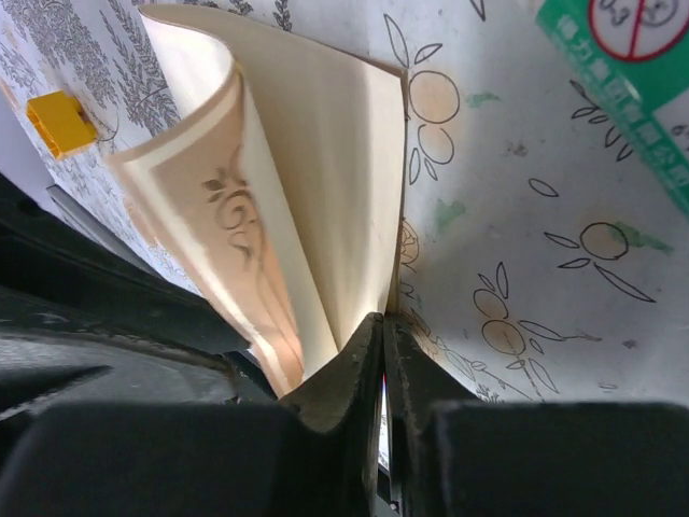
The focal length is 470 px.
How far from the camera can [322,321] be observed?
14.7cm

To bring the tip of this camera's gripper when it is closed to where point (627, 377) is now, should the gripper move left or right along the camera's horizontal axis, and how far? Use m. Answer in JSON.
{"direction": "right", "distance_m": 0.046}

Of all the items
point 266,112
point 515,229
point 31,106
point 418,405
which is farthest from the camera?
point 31,106

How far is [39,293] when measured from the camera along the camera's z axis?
0.159 meters

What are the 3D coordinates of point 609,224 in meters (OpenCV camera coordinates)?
(0.047, -0.006, 0.078)

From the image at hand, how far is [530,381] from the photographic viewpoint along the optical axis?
116mm

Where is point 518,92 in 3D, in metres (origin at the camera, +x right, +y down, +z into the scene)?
(0.030, -0.029, 0.078)

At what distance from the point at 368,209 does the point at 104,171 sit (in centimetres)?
27.6

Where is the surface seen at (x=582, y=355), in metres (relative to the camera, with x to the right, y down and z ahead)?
(0.053, 0.021, 0.098)

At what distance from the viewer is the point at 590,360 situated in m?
0.097

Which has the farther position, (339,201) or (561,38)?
(339,201)

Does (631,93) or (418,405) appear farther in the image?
(418,405)

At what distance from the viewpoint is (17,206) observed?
0.516 feet

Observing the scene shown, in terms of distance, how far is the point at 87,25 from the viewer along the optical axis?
0.697ft

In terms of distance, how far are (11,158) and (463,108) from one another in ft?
2.136

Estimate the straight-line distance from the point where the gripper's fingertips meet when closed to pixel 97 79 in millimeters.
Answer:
195

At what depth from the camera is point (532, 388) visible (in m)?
0.117

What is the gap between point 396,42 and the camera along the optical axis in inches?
3.64

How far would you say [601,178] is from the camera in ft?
0.246

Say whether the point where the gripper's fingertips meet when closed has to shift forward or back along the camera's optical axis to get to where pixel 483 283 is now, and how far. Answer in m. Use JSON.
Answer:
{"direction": "back", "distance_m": 0.039}

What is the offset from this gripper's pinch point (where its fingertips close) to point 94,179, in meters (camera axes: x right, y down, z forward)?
(-0.204, -0.081, 0.226)

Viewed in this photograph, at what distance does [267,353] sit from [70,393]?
0.057m

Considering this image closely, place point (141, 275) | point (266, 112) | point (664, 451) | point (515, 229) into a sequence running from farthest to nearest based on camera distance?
point (141, 275) > point (266, 112) > point (515, 229) > point (664, 451)

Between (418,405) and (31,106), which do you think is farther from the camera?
(31,106)

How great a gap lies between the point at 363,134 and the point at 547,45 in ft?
0.160

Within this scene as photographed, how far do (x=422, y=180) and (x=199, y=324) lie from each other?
9.7cm

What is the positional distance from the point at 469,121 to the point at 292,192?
5.5cm
